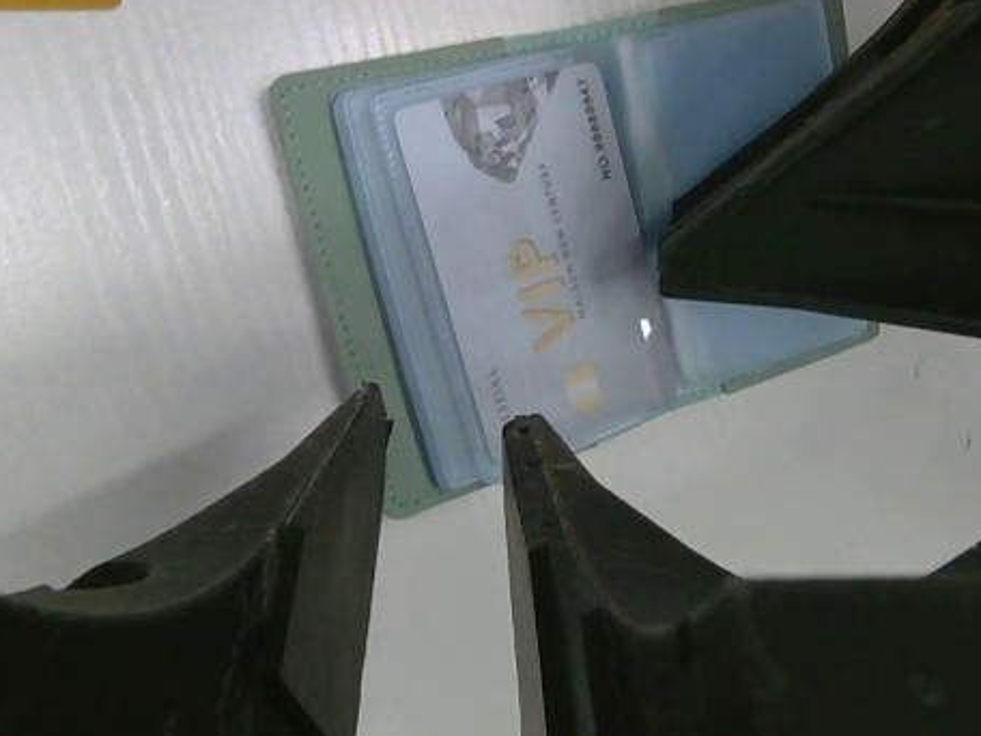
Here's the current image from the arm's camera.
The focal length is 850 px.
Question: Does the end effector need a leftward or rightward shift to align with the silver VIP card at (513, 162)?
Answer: From what I can see, right.

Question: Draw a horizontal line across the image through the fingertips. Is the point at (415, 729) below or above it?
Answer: The point at (415, 729) appears below the fingertips in the image.

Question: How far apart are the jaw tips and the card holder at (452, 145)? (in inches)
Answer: 3.2 inches in a straight line.

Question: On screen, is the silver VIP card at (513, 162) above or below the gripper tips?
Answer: In the photo, the silver VIP card at (513, 162) is above the gripper tips.

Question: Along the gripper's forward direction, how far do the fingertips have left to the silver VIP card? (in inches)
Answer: About 3.3 inches, forward only.

